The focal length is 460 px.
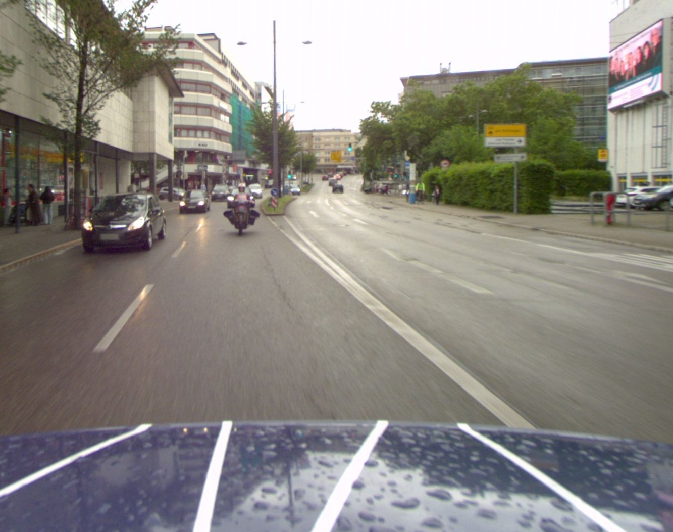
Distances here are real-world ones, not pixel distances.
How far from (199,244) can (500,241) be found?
10201mm

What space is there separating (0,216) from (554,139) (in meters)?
56.8

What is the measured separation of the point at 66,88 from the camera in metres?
15.6

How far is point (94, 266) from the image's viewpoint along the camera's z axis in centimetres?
921

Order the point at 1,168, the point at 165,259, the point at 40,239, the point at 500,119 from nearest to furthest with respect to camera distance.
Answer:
the point at 165,259 → the point at 40,239 → the point at 1,168 → the point at 500,119

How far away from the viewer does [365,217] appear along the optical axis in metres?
27.3

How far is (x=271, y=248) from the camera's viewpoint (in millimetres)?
12717

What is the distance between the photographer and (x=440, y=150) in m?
59.5

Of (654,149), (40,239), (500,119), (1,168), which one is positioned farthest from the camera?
(500,119)

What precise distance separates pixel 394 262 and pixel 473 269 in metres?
1.61

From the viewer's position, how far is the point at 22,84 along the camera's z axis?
39.2 ft

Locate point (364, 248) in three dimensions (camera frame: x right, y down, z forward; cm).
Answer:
(63, -52, 1342)

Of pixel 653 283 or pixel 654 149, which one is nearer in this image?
pixel 653 283

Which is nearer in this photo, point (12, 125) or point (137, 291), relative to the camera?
point (137, 291)

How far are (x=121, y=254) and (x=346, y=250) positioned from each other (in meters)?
5.85

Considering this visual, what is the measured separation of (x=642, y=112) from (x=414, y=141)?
27209 millimetres

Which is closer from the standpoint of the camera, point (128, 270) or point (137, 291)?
point (137, 291)

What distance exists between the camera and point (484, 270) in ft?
36.0

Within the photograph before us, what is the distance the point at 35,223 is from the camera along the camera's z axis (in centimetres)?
1487

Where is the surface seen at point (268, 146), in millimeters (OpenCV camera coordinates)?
(-4527, -7672, 28998)

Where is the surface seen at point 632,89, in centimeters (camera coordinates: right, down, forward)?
(2395, -1516, 4364)

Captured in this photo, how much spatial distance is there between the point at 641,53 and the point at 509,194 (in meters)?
23.9

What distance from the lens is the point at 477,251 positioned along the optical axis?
14012 mm
